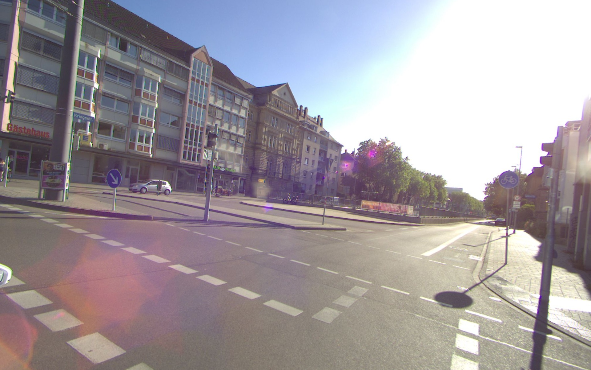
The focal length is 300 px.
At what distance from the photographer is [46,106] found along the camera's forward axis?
28.6m

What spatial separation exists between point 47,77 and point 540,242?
144ft

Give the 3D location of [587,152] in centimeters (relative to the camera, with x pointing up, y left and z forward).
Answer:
(174, -1274, 1331)

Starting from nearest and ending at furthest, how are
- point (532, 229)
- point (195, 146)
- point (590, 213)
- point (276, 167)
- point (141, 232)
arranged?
point (141, 232)
point (590, 213)
point (532, 229)
point (195, 146)
point (276, 167)

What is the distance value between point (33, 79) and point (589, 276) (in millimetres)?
39527

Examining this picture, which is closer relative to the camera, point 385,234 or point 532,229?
point 385,234

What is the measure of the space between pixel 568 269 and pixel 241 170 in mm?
44367

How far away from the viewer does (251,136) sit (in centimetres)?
5457

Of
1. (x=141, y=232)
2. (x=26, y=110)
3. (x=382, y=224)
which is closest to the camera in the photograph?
(x=141, y=232)

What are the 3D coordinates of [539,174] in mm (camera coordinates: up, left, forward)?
(3891, -52274, 65367)

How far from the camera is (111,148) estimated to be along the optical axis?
33614 mm

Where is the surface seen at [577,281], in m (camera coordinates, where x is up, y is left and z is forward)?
(-2.32, -7.65, 8.28)

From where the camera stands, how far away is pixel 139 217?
958cm

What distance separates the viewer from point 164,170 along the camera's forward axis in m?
39.1

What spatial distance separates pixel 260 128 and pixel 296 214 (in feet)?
117

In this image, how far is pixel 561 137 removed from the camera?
632 cm

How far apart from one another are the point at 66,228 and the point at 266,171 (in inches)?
1919

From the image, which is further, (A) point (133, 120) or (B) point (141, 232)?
(A) point (133, 120)

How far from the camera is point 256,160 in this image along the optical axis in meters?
54.8

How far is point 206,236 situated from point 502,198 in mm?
83792

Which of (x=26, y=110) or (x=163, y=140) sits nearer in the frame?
(x=26, y=110)

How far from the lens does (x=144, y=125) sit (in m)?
36.0

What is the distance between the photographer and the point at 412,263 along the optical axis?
878 cm
